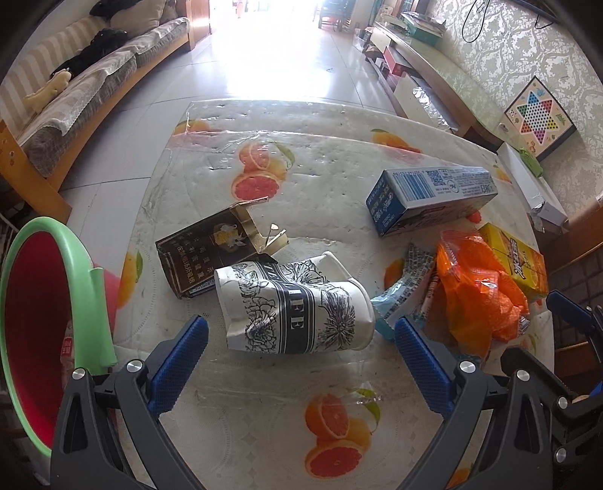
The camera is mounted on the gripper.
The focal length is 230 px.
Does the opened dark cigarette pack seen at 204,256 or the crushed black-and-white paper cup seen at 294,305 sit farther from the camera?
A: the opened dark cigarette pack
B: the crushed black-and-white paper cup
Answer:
A
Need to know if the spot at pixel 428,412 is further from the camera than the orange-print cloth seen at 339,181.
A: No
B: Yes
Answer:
A
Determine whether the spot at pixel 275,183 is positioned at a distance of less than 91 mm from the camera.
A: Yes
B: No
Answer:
B
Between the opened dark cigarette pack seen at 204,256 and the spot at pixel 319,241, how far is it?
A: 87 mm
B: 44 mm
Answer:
A
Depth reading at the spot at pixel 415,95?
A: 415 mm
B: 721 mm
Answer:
B
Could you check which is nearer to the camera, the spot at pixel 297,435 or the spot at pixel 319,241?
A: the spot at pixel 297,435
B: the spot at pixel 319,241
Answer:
A
